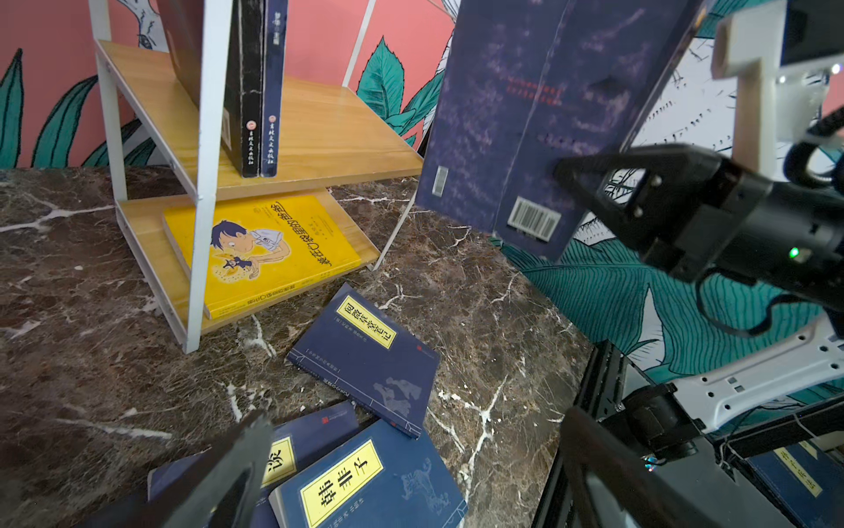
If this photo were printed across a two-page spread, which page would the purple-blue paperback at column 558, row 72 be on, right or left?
right
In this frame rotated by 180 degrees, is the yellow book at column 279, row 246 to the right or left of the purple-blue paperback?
right
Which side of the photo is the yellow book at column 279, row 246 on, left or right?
left
